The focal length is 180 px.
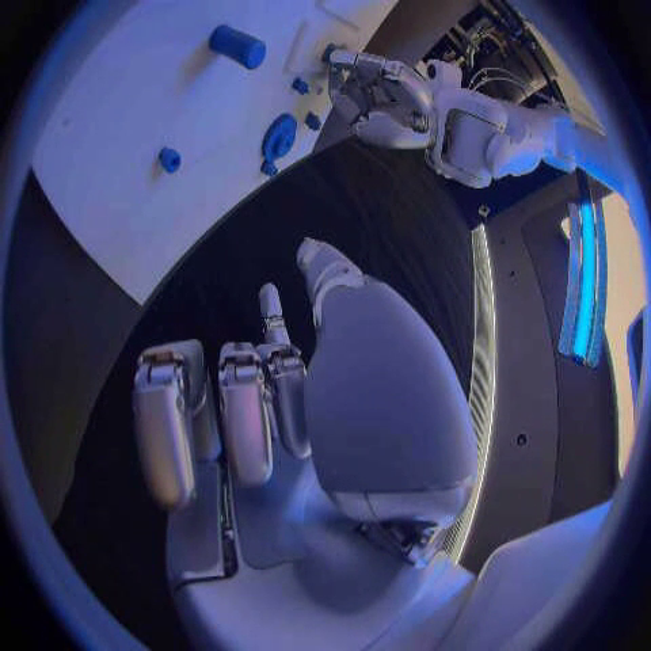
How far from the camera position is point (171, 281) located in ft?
0.65

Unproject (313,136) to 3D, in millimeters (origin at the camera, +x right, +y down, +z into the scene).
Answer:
(-14, -296, 284)

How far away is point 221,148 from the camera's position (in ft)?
0.45

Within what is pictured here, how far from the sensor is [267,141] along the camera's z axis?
0.18m

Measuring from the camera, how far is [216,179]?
0.16 meters

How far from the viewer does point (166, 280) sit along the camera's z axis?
0.19 m

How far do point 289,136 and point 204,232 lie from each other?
0.16 m

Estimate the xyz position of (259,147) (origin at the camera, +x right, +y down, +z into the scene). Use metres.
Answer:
(-0.081, -0.187, 0.189)

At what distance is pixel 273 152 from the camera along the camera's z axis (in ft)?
0.67

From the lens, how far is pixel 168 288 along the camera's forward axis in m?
0.20

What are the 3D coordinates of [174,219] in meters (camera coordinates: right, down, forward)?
(-0.153, -0.088, 0.141)

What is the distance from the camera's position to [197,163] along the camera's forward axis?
0.12m

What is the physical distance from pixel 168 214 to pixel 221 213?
0.10m

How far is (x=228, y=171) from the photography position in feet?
0.57
